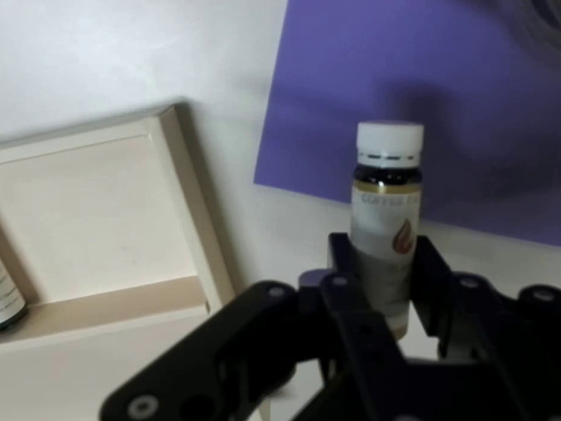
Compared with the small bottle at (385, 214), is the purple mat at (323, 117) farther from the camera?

yes

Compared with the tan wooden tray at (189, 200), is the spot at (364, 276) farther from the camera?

no

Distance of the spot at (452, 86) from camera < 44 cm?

yes

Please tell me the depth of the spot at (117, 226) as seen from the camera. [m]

0.223 m

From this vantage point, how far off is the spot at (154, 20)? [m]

0.186 m

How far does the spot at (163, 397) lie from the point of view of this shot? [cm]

8.4 cm

